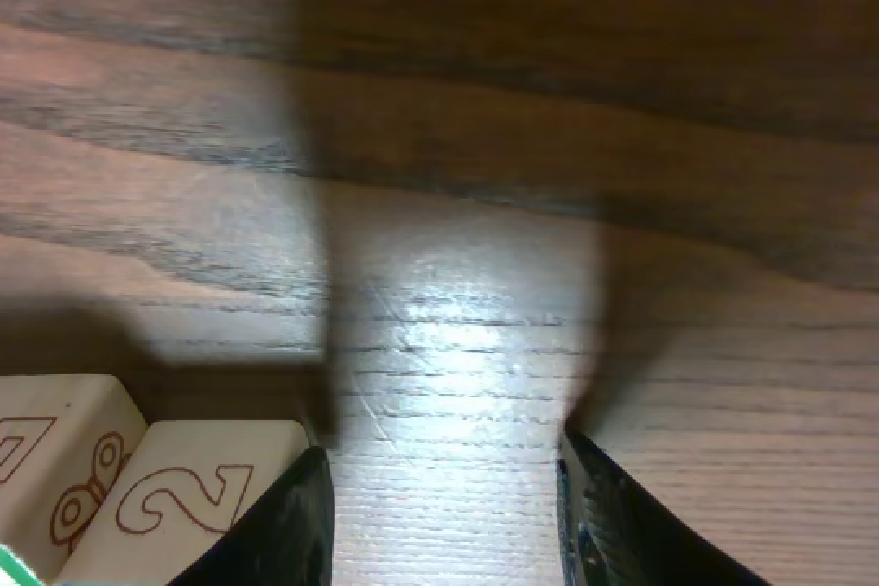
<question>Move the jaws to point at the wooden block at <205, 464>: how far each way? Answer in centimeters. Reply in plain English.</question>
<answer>The offset is 3.8 centimetres to the left and 0.8 centimetres up.</answer>
